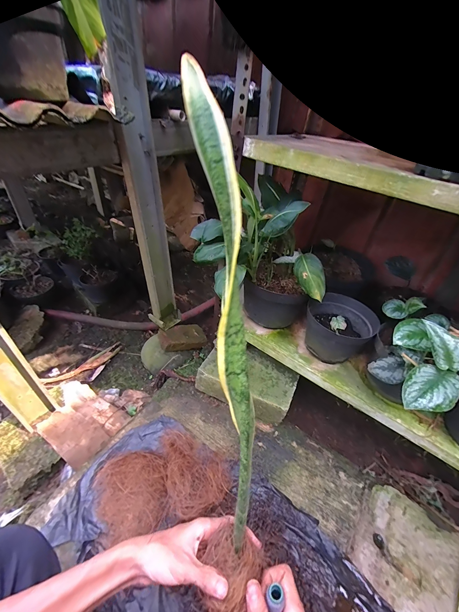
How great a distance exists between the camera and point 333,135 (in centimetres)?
82.9

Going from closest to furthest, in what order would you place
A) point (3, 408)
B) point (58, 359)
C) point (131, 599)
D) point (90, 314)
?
point (131, 599) → point (3, 408) → point (58, 359) → point (90, 314)

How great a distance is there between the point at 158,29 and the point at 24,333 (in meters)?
1.477

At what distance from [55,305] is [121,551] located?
1077mm

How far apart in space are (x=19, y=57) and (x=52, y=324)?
0.902 m

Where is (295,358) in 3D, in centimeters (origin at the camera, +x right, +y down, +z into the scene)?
(17.6, 13.9, 68.1)

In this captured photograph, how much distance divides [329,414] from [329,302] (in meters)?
0.418

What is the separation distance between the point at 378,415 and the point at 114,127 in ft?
2.777

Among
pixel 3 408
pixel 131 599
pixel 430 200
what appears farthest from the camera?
pixel 3 408

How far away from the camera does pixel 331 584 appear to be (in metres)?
0.463

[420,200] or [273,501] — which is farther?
[273,501]

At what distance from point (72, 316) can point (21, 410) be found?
0.524m

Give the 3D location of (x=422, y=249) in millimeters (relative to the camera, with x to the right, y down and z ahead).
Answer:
(634, -186, 842)

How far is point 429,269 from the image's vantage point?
852 mm

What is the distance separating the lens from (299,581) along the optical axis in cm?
46.1

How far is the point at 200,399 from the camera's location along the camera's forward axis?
728mm

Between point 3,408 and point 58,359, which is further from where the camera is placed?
point 58,359

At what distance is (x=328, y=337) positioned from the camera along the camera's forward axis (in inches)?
23.88

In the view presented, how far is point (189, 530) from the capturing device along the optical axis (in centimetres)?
32.0

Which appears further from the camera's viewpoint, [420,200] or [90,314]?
[90,314]

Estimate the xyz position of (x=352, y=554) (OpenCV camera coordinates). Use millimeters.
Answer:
(240, 488, 504)

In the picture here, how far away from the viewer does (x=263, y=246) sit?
1.968ft

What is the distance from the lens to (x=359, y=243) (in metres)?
0.930
